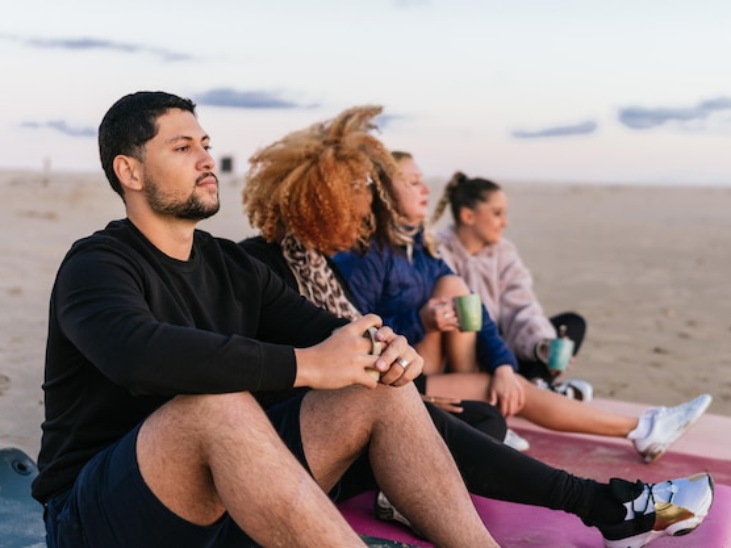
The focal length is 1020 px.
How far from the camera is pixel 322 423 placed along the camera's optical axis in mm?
3054

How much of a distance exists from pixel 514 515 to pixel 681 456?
4.84 ft

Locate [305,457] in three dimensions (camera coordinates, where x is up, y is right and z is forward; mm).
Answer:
(-554, -180, 3076)

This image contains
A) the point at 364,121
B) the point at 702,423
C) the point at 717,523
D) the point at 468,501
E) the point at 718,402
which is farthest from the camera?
the point at 718,402

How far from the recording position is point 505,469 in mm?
3370

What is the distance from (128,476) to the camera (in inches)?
103

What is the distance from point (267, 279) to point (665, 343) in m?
6.64

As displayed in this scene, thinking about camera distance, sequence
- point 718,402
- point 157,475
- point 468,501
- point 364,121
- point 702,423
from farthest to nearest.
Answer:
point 718,402 → point 702,423 → point 364,121 → point 468,501 → point 157,475

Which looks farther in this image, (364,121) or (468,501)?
(364,121)

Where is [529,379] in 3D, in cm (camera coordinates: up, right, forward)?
(-60, 93, 581)

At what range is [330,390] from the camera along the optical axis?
304 centimetres

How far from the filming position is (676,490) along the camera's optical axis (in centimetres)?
338

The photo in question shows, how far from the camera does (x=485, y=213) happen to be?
19.9ft

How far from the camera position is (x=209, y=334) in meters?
2.60

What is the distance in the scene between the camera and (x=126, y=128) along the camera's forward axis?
306cm

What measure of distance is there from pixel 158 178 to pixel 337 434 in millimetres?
933

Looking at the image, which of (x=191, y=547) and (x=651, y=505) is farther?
(x=651, y=505)

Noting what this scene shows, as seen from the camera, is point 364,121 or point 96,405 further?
point 364,121

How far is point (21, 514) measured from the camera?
392 cm

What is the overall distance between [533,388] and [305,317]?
6.23 ft

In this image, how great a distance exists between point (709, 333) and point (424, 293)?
577 cm

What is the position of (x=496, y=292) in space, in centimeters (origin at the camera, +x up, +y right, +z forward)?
(-11, 78, 609)

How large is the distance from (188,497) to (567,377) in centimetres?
520
